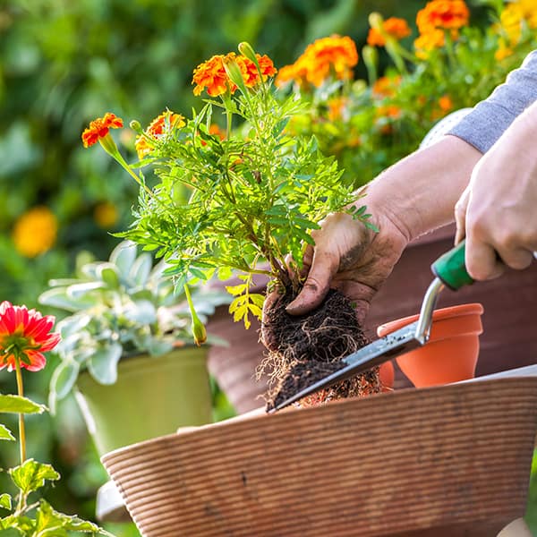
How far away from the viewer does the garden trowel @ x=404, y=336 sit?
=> About 1.10 meters.
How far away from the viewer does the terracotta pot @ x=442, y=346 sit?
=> About 1.28 meters.
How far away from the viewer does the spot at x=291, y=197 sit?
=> About 1.20 meters.
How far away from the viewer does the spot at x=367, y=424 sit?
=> About 1.01 meters.
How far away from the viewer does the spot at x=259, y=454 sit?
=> About 1.01 meters.
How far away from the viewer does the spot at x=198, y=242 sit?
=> About 1.19 meters.
